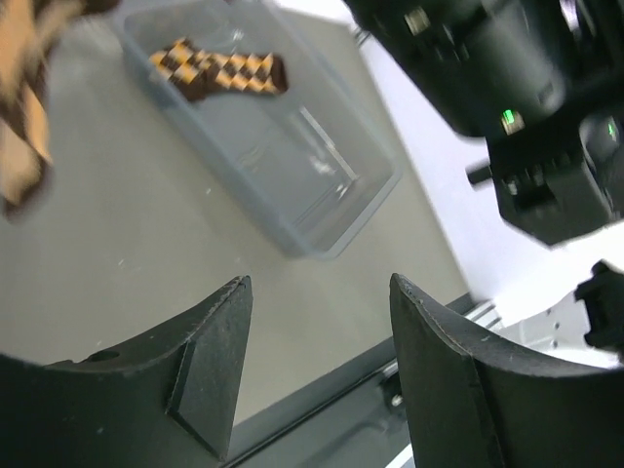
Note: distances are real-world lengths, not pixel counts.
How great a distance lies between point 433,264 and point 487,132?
2.190 feet

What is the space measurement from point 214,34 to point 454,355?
28.08 inches

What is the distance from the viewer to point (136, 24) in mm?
513

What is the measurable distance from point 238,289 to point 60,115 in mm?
466

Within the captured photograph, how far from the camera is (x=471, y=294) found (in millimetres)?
839

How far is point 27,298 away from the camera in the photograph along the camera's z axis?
378 millimetres

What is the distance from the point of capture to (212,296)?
4.60 inches

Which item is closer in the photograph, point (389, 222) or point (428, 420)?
point (428, 420)

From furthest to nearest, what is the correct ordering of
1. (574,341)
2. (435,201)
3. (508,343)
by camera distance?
(435,201), (574,341), (508,343)

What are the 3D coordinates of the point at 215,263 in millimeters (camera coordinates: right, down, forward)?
(-135, 39, 509)

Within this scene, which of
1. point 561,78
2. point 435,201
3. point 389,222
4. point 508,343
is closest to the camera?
point 508,343

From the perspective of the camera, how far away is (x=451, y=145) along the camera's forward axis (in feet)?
2.80

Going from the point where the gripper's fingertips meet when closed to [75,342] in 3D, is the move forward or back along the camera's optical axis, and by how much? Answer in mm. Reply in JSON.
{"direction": "forward", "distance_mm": 239}

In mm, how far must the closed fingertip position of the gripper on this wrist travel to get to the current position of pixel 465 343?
75

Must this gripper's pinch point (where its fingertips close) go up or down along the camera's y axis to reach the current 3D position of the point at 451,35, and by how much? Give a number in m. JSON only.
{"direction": "up", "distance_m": 0.086}

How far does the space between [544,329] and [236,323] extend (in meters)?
0.42

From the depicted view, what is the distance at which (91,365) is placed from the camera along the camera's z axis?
0.214ft

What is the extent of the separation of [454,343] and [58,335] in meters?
0.43

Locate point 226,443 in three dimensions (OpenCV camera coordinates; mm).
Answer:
(-27, 62, 113)

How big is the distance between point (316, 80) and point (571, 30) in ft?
1.90

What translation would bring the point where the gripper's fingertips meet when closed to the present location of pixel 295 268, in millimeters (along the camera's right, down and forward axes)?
(-33, 33, 433)

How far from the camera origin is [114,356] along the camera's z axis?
0.238 ft

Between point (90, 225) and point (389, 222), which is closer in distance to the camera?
point (90, 225)

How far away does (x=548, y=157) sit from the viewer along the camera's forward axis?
14.7 cm

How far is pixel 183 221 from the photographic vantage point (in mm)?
503

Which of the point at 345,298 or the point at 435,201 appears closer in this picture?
the point at 345,298

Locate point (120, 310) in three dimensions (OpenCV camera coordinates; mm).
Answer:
(-220, 85, 423)
